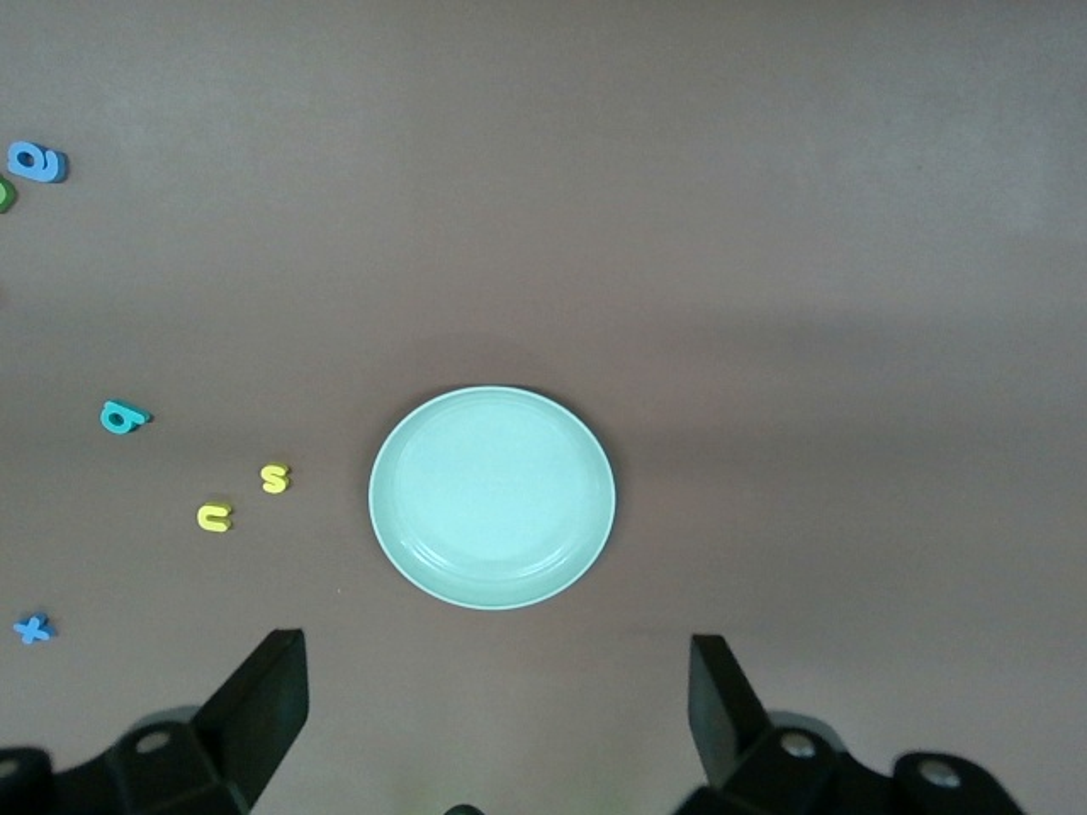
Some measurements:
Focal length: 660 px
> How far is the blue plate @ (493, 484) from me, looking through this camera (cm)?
55.0cm
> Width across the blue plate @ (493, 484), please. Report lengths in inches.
7.8in
